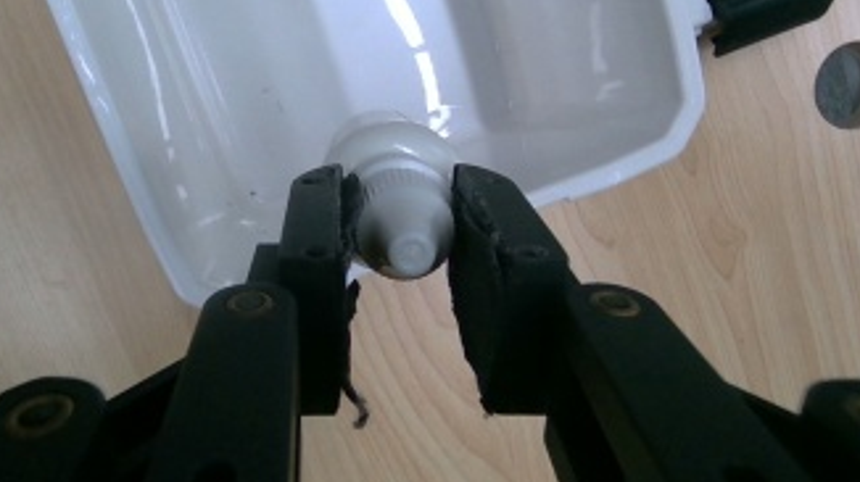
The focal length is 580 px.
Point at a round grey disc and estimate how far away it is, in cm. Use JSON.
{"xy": [853, 82], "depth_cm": 32.5}
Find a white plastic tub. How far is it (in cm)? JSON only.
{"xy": [637, 38], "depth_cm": 20.3}
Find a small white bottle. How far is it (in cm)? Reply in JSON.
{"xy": [399, 196], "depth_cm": 10.0}
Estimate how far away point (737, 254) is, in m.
0.331
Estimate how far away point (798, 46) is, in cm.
31.8
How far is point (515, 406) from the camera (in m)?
0.082
